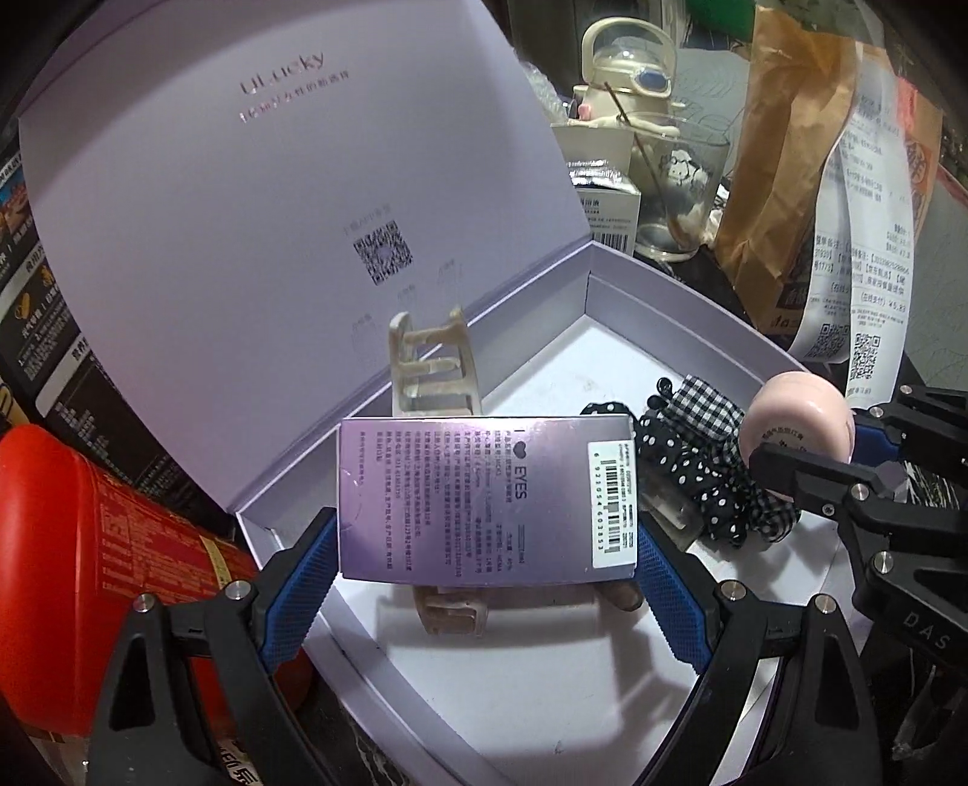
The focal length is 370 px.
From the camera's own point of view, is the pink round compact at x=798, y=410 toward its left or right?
right
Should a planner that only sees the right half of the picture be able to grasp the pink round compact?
yes
